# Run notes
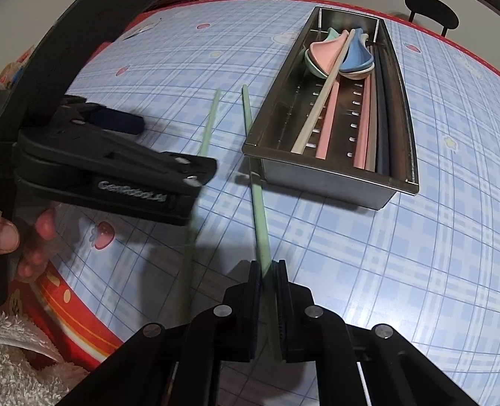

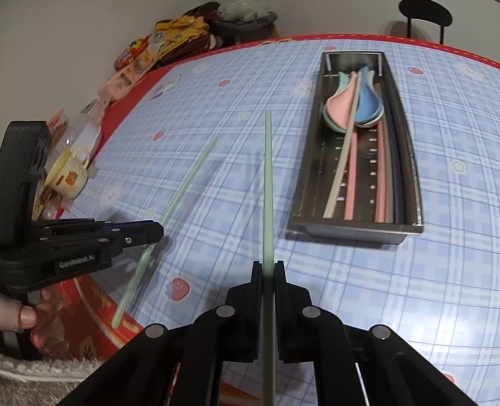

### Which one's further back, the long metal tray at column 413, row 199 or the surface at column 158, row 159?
the surface at column 158, row 159

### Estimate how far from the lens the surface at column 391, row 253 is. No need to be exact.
16 centimeters

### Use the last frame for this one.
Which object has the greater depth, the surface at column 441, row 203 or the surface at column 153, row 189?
the surface at column 153, row 189

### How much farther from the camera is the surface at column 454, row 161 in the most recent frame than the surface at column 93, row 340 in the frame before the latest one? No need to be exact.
4 centimeters

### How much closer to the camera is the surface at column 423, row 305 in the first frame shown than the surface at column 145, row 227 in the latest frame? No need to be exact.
8 centimeters

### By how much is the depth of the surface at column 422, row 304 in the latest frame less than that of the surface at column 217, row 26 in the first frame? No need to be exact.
18 centimeters

